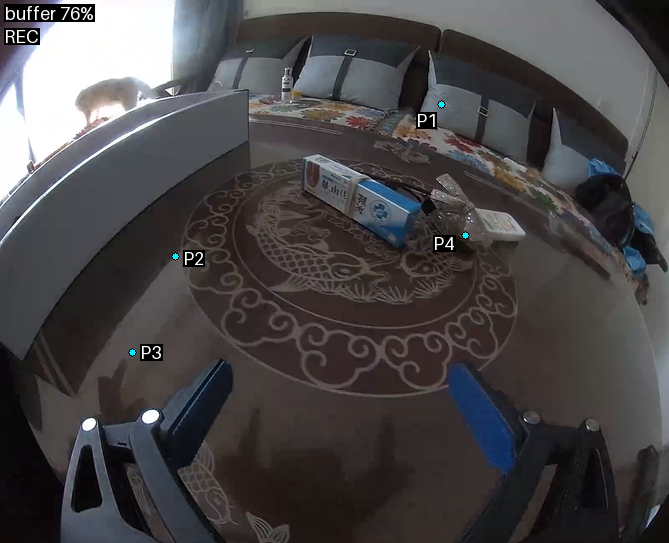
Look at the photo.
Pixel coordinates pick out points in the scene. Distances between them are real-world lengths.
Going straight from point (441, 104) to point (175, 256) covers 1.19 metres.
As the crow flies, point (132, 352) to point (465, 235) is 0.30 metres.
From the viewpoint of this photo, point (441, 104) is 0.86 metres away.
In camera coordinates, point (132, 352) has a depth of 0.14 metres.
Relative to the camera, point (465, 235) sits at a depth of 0.22 metres.
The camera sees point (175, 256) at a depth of 0.20 metres.
